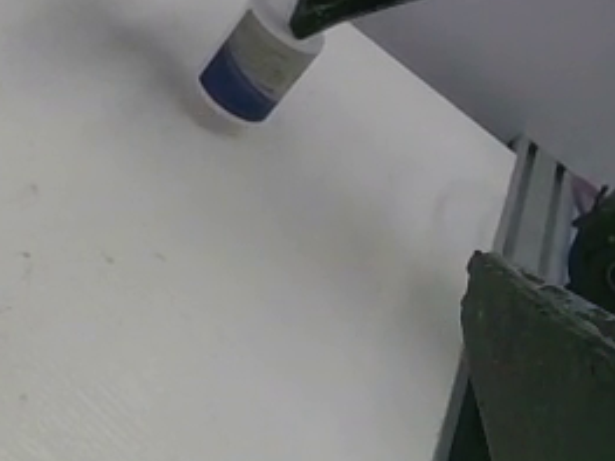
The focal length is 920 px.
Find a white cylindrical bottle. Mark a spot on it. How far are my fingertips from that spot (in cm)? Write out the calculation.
Where the fingertips would meet: pixel (191, 275), depth ≈ 14.9 cm
White cylindrical bottle: pixel (260, 62), depth ≈ 52.1 cm
Ahead = object depth − fingertip depth = 52.1 − 14.9 = 37.2 cm
Right of the fingertips ≈ 4.0 cm
Down from the fingertips ≈ -7.6 cm
Total distance = √(ahead² + right² + down²) = √(37.2² + 4.0² + (-7.6)²) = 38.2 cm
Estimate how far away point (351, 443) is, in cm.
43.4
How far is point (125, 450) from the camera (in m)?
0.37
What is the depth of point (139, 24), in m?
0.59
